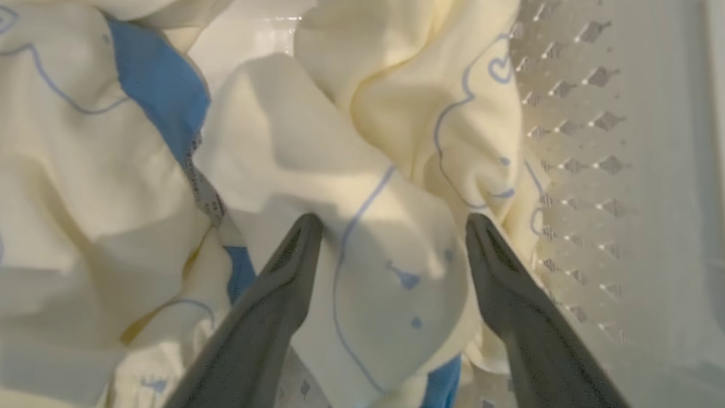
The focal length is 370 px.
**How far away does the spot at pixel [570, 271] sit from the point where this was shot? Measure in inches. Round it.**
around 9 in

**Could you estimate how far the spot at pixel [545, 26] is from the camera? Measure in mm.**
around 195 mm

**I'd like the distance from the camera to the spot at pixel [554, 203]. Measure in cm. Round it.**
around 21 cm

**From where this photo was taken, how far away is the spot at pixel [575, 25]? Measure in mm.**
around 194 mm

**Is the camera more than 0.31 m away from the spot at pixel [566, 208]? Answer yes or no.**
no

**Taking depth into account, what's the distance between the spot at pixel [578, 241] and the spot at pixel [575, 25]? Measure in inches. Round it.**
around 5 in

